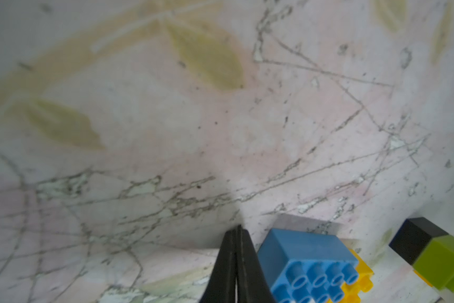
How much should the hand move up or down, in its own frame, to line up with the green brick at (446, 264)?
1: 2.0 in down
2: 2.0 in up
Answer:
1
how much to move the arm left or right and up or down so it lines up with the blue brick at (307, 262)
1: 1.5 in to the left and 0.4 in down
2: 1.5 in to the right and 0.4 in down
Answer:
2
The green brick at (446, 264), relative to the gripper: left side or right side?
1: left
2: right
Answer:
2
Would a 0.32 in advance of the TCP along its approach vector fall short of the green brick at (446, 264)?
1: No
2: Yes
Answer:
2
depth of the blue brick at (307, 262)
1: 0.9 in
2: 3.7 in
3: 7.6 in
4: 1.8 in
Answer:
2
